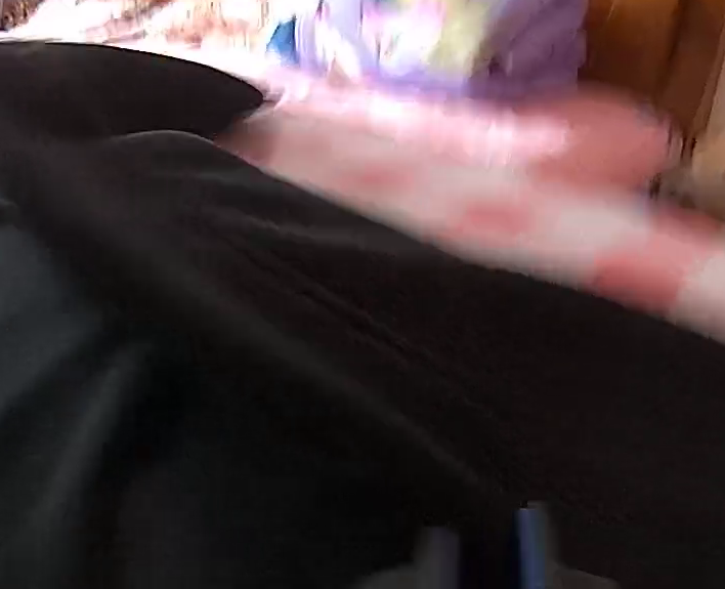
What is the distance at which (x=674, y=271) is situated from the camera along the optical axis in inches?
16.49

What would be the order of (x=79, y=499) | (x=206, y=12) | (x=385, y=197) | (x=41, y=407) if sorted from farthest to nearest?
1. (x=206, y=12)
2. (x=385, y=197)
3. (x=41, y=407)
4. (x=79, y=499)

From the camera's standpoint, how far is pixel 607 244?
0.451 meters

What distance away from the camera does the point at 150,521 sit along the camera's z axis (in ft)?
0.669

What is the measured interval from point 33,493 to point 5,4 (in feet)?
15.449

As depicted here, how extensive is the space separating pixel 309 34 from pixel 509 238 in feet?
4.046

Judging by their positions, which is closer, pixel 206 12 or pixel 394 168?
pixel 394 168

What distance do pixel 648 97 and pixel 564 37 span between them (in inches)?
12.61

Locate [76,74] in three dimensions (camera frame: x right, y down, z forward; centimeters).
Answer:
(-19.4, -14.8, 37.3)

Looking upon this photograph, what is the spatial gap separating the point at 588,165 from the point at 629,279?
2.653ft

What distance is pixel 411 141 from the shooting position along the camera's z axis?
64.6cm

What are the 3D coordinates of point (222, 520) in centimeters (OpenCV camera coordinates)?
(-4.9, 7.3, 19.9)

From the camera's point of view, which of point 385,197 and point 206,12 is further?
point 206,12

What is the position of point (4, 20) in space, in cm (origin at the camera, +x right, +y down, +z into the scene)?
(-260.4, -196.4, 366.2)

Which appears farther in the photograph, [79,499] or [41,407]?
[41,407]

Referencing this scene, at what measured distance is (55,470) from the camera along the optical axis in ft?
0.757

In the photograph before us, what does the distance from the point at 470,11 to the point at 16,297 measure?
3.785 feet

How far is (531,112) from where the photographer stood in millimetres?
1329

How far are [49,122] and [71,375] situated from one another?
0.500 ft

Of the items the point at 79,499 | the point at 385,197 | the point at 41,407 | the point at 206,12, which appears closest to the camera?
the point at 79,499

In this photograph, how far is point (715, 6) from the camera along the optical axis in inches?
53.85

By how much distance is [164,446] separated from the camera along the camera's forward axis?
232 mm

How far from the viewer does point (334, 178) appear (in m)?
0.544
